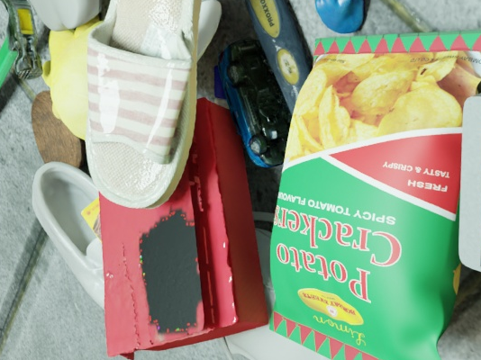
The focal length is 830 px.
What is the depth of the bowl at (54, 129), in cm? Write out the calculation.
Edges: (34, 99), (81, 168)
Physical size ≈ 10.4 cm
Apparent size = √((81 - 34)² + (168 - 99)²) = 83 px
Distance from the camera = focal length · physical size / apparent size = 830 · 10.4 / 83 = 104.0 cm
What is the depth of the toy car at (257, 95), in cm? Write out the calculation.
Edges: (227, 46), (282, 163)
Physical size ≈ 11.9 cm
Apparent size = √((282 - 227)² + (163 - 46)²) = 129 px
Distance from the camera = focal length · physical size / apparent size = 830 · 11.9 / 129 = 76.6 cm
